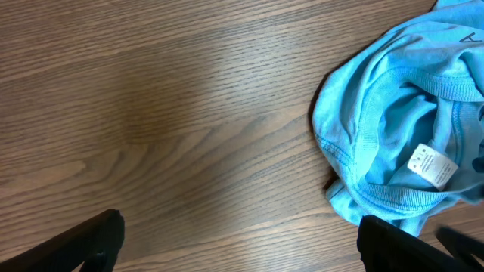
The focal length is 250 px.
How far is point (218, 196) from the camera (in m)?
0.264
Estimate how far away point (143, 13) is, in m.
0.220
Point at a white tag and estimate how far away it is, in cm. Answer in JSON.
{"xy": [429, 163], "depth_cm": 24.4}
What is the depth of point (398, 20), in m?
0.244
